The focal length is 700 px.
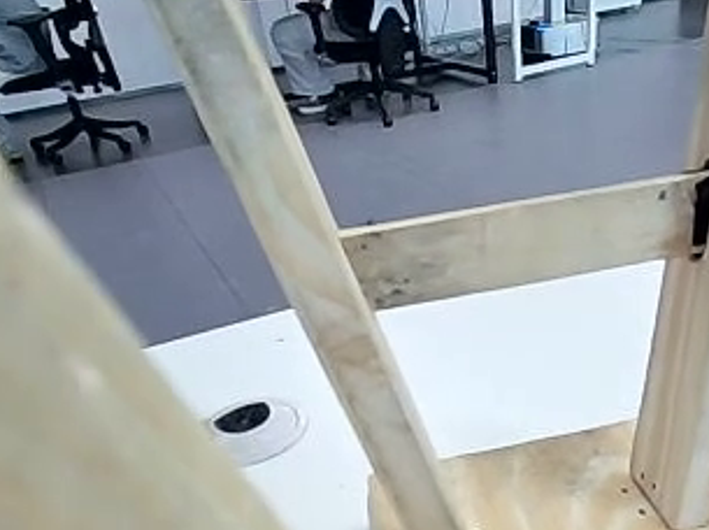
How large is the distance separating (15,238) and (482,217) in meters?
0.14

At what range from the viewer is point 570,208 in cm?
20.3

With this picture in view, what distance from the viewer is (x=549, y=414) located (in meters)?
0.35

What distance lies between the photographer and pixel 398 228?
0.667 ft

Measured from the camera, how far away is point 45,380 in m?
0.07

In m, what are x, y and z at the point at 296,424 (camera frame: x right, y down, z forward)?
(-0.031, 0.085, 0.371)

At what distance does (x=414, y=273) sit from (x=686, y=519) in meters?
0.14

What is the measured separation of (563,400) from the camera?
0.36 meters

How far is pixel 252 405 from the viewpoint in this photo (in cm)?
39.2

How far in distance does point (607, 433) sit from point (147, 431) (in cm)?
25.7

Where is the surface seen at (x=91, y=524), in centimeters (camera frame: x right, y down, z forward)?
(-2.6, 2.6, 6.9)

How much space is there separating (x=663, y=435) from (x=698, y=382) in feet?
0.10

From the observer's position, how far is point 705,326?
0.21 meters

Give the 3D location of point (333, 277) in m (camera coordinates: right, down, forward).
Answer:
(-0.005, 0.004, 0.191)

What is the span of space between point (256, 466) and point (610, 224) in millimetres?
217

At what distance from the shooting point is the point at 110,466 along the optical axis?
0.08 metres

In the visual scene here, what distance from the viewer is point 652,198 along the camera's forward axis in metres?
0.20
